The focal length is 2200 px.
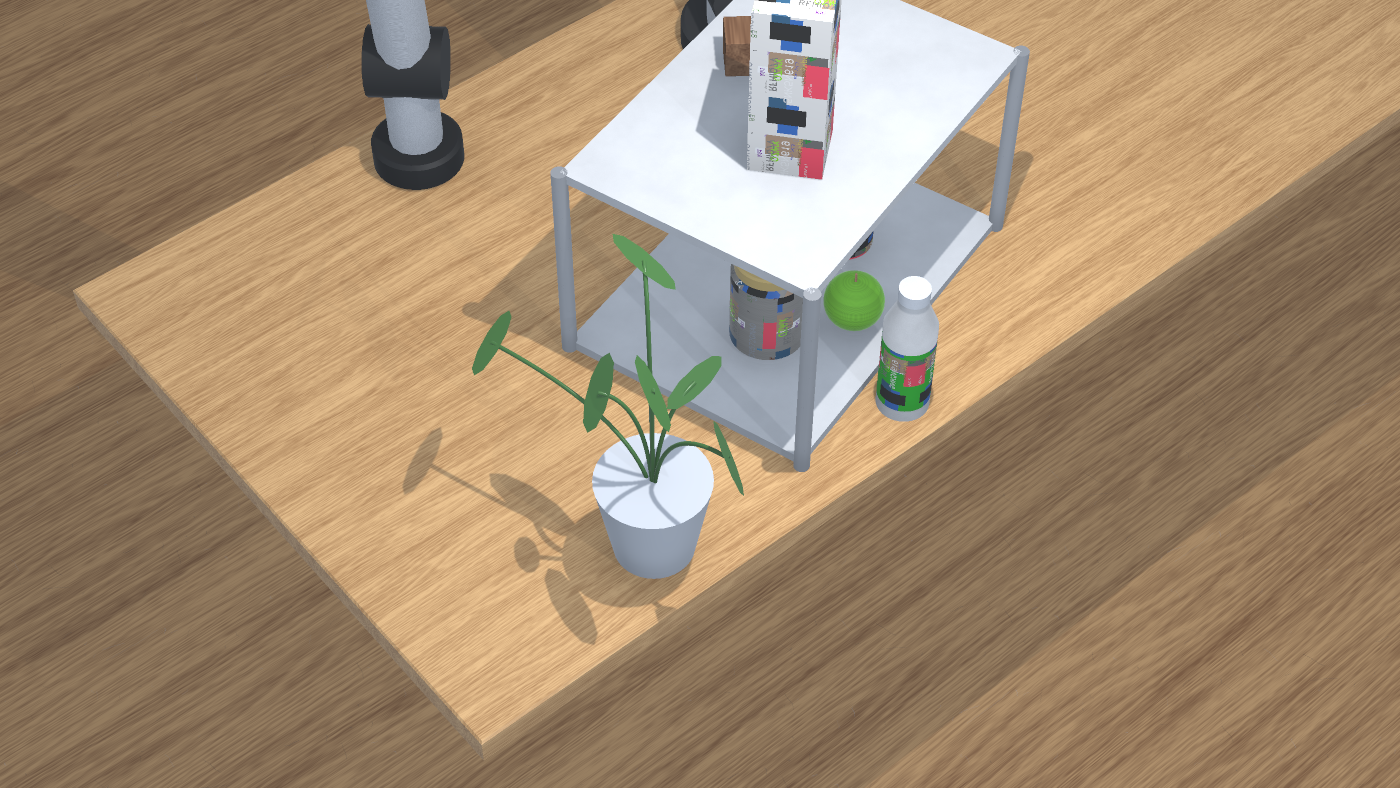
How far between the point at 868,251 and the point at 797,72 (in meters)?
0.383

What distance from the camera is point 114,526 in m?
2.827

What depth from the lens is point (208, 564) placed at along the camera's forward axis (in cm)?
278.9

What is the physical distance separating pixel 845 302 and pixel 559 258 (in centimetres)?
28.3

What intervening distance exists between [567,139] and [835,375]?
437mm

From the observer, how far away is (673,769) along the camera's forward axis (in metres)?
2.600

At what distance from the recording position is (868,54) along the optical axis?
82.42 inches

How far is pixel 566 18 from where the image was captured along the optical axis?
3.472 meters

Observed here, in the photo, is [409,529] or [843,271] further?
[843,271]

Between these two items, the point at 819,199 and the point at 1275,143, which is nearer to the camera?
the point at 819,199

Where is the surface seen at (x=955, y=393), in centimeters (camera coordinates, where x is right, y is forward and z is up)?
(24.7, 213.3, 0.0)

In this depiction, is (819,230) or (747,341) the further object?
(747,341)

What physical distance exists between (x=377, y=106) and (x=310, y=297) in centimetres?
118.2

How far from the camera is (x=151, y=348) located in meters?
2.167

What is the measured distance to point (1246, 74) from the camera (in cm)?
243.2

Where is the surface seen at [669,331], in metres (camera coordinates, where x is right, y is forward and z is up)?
(-0.030, 2.169, 0.062)

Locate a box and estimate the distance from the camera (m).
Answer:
[792,85], 1.904 m

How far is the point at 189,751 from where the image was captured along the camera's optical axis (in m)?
2.613
